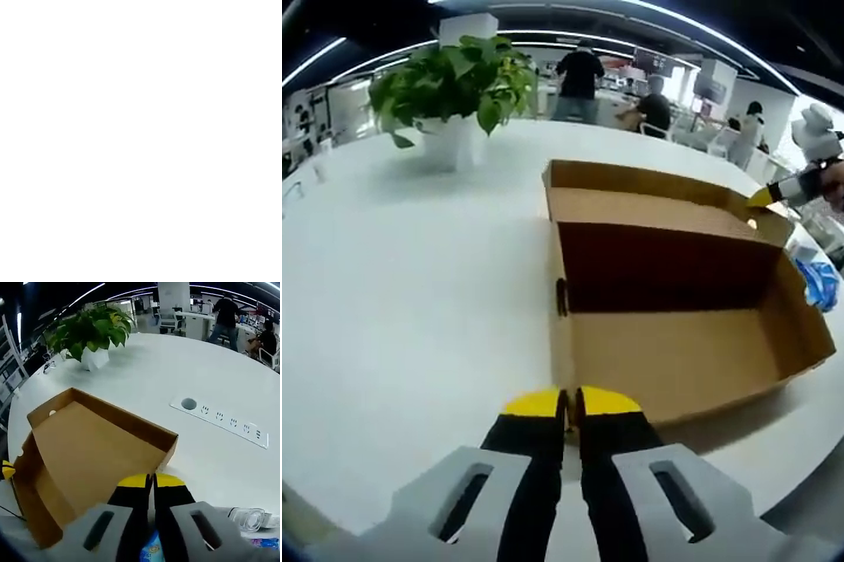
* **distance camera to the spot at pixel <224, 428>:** 24.0cm
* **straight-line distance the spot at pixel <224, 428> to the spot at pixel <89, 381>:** 49.2cm
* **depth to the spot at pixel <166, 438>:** 16.6cm
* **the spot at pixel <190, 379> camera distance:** 35.5cm
